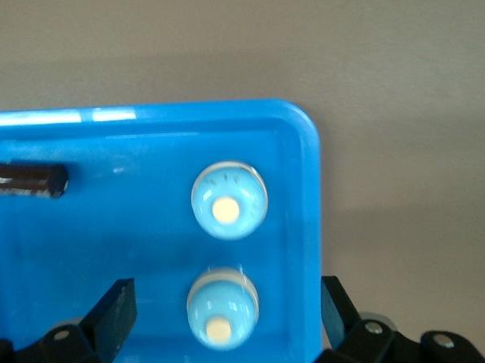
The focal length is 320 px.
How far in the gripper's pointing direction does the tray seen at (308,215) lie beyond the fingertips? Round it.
Close to 0.09 meters.
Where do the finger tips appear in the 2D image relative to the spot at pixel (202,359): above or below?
In the 2D image, the finger tips are above the spot at pixel (202,359).
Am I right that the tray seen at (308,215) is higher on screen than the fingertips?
Yes.
